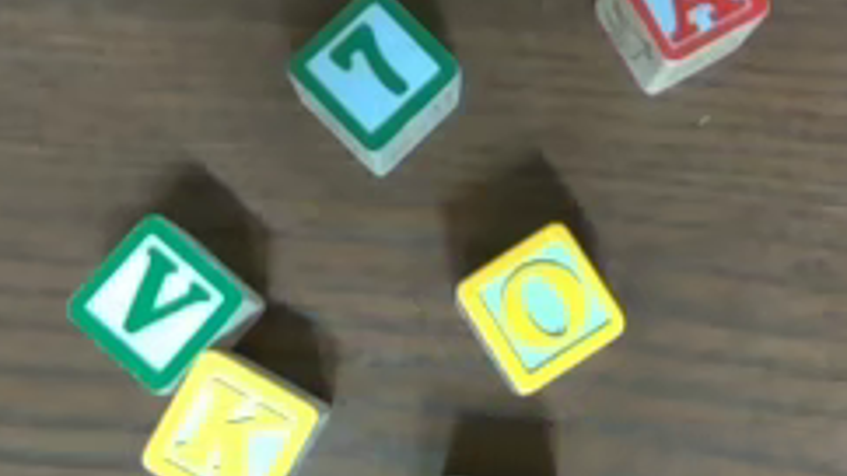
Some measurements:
A gripper closing on the yellow cube at <537, 302> needs an opening of about 3.0 cm.
The yellow cube at <537, 302> and the red-framed cube at <684, 5> are 7.9 cm apart.
